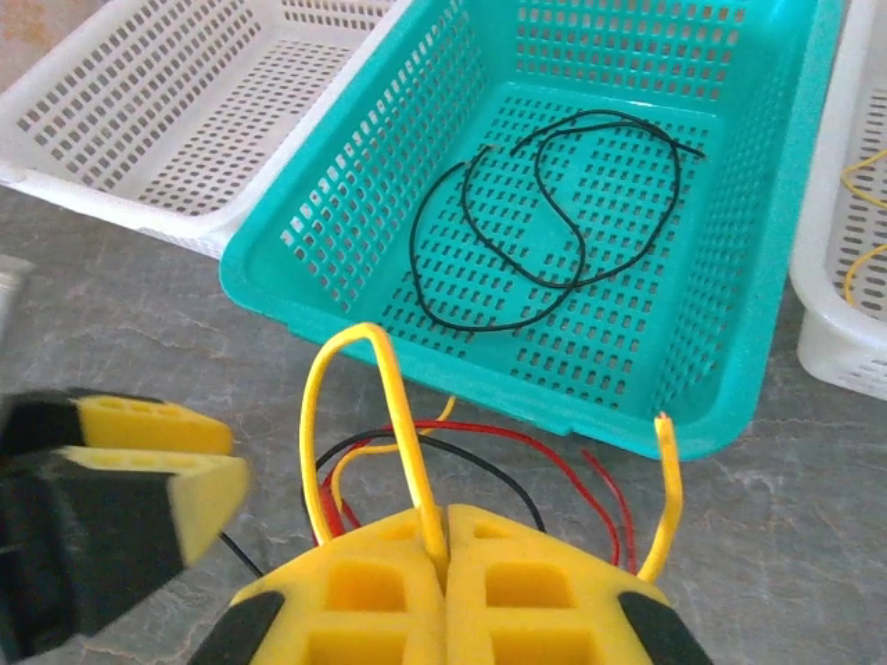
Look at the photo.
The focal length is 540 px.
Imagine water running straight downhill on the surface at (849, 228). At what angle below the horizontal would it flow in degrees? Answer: 3
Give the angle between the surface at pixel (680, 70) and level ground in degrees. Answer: 81
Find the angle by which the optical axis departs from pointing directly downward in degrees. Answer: 30
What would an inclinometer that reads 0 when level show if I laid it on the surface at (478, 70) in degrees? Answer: 78
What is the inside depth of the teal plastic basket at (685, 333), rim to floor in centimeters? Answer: 11
